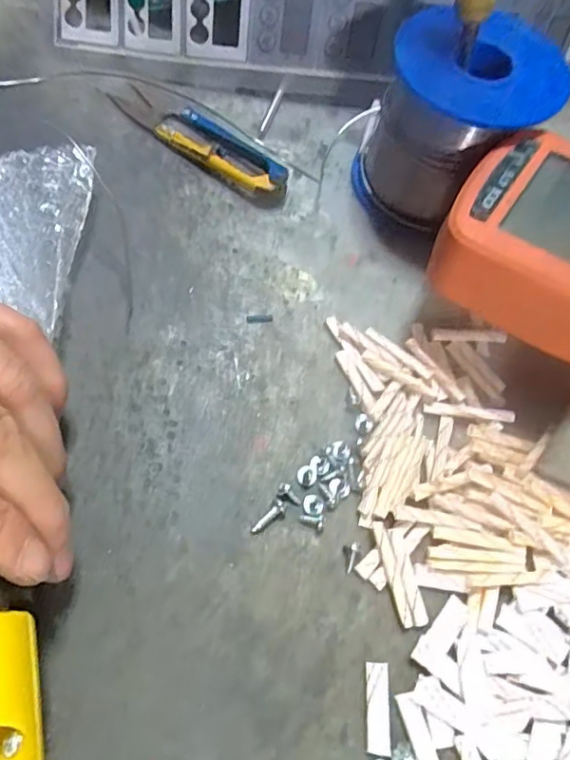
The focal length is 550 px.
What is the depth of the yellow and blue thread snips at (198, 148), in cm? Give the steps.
Edges: (108, 94), (283, 195)
Actual size ≈ 9.4 cm
Apparent size = sqrt((283 - 108)^2 + (195 - 94)^2) = 202 px
Distance = focal length * actual size / apparent size = 550 * 9.4 / 202 = 25.6 cm
